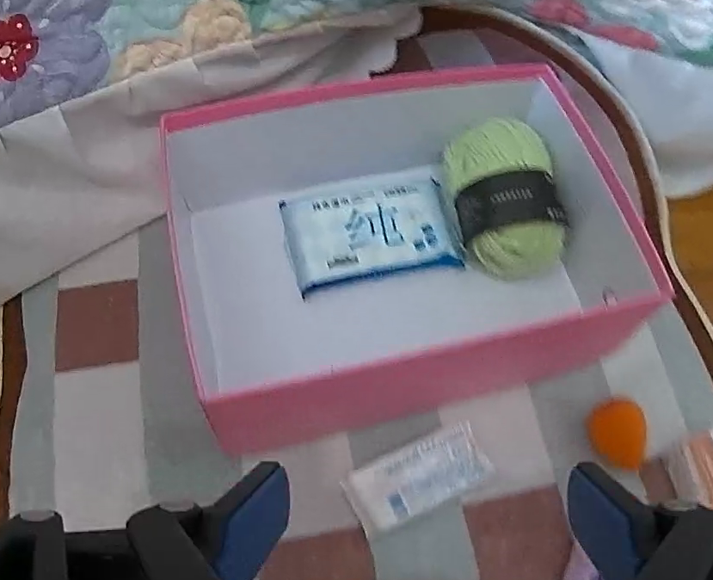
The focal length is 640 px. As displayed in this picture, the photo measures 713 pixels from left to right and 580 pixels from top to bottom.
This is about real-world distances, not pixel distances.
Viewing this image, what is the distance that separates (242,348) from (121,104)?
191 millimetres

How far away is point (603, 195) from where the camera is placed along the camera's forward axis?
41.0 cm

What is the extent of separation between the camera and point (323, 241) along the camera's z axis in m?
0.46

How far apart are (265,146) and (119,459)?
23.6cm

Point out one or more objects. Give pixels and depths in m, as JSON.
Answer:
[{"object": "small white packet", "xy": [421, 487], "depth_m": 0.373}, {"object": "pink box", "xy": [433, 388], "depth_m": 0.376}, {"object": "green yarn ball", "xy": [507, 199], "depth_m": 0.428}, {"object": "blue wipes packet", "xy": [373, 242], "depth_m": 0.462}, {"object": "striped mat", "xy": [98, 414], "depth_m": 0.405}]

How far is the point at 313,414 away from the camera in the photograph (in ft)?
1.17

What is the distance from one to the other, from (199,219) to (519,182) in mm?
240

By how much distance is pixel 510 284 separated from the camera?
47.1 cm

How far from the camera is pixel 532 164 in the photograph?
1.427 feet

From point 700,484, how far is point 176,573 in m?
0.40

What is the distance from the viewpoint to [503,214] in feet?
1.40

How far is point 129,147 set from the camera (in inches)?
17.32

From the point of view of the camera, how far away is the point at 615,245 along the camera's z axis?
40.7cm

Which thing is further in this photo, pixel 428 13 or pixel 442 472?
pixel 428 13

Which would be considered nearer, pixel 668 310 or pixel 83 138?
pixel 83 138

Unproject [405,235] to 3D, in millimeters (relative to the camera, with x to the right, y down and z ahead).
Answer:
(35, -40, 467)

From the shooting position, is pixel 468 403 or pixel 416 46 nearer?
pixel 468 403

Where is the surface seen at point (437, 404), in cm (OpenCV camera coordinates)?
(5.2, 7.3, 40.9)
